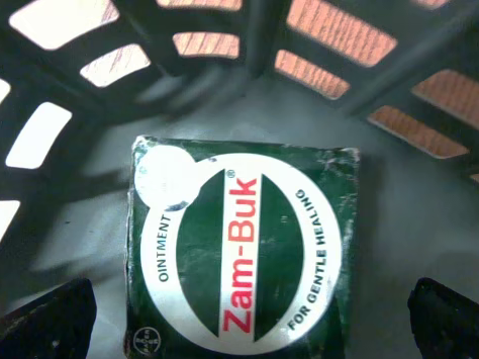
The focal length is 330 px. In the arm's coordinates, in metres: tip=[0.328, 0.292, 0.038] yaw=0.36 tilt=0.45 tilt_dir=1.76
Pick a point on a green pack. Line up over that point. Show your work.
Green pack: at (243, 216)
Going straight down, the gripper lands at: (245, 298)
Offset right in the image ≈ -0.001 m
Offset up in the image ≈ 0.024 m
Image right, in the arm's axes = (cos(yaw), sin(yaw)) = (cos(0.36), sin(0.36)) = (0.936, 0.352)
Image up, in the arm's axes = (-sin(yaw), cos(yaw)) = (-0.352, 0.936)
Move = offset right * image right + offset up * image up = -0.001 * (0.936, 0.352) + 0.024 * (-0.352, 0.936) = (-0.009, 0.022) m
New position = tip + move = (0.328, 0.292) + (-0.009, 0.022) = (0.319, 0.314) m
Length of the move = sqrt((-0.009)^2 + 0.022^2) = 0.024 m
Lined up to begin with (within 0.02 m)? 0.024 >= 0.02, so no
